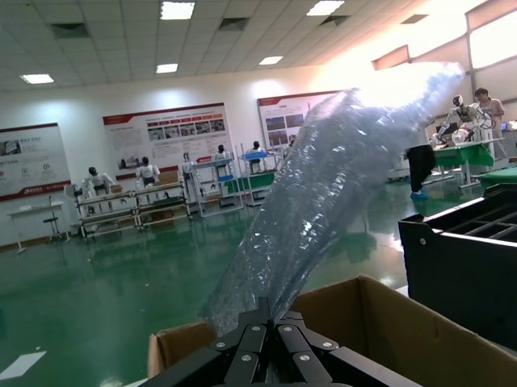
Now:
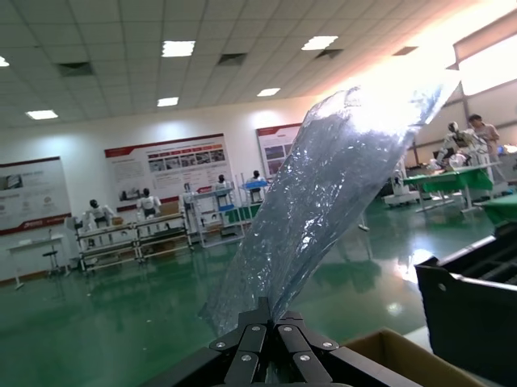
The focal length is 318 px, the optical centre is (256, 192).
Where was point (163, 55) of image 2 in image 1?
[162, 17]
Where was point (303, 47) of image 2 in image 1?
[308, 13]
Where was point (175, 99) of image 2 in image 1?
[174, 66]
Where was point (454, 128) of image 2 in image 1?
[459, 102]
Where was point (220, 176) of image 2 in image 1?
[220, 146]
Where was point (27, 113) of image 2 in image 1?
[23, 76]
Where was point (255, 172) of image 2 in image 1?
[255, 142]
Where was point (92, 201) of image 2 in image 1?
[91, 169]
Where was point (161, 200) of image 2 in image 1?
[161, 169]
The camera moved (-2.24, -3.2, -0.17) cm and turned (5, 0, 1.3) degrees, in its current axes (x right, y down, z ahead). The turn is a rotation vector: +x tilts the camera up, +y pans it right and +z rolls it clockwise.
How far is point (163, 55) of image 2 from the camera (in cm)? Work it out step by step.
In image 1: (162, 17)
Lens distortion: small
Without the rotation = (162, 17) rotated by (-5, 0, -1.3) degrees = (162, 54)
Parallax in x = 162 - 163 = -1 px, too small to triangulate
Depth ~ 506.8 cm
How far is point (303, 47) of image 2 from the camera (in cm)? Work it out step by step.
In image 1: (308, 13)
Lens distortion: small
Without the rotation = (308, 13) rotated by (-5, 0, -1.3) degrees = (302, 47)
Parallax in x = 302 - 303 = -1 px, too small to triangulate
Depth ~ 577.0 cm
